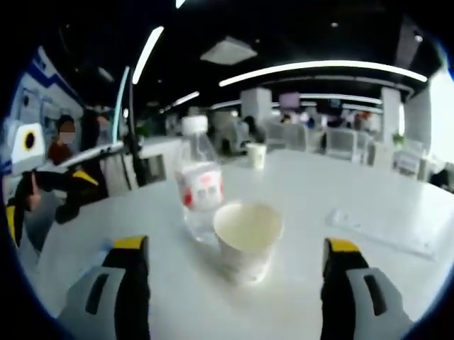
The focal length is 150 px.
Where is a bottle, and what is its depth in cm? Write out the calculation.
Position in the image: (197, 168)
Opposite edges: (177, 183), (221, 175)
Apparent size = √((221 − 177)² + (183 − 175)²) = 45 px
Actual size ≈ 5.6 cm
Depth = focal length × actual size / apparent size = 150 × 5.6 / 45 = 18.7 cm
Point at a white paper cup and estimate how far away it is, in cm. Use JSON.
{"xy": [256, 150], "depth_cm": 51.4}
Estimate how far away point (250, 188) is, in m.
0.390
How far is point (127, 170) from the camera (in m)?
1.226
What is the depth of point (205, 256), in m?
0.182
